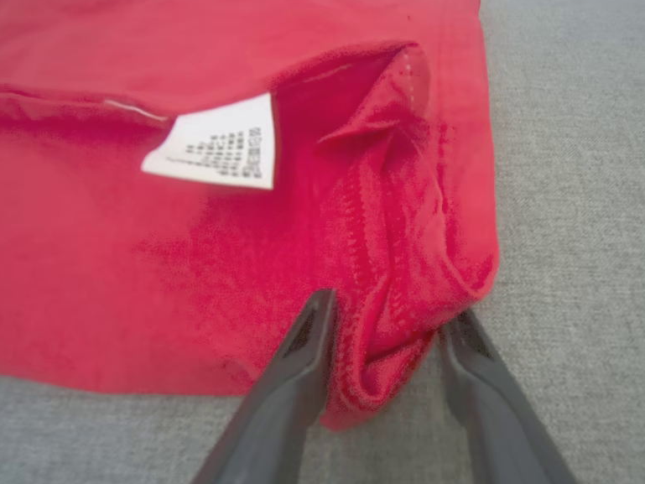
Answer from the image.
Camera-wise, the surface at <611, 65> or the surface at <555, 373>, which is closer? The surface at <555, 373>.
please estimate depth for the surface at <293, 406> 2.8 inches.
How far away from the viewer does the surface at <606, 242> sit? 4.2 inches.
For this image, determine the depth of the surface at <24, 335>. 4.4 inches.
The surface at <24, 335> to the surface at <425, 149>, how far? 4.6 inches.
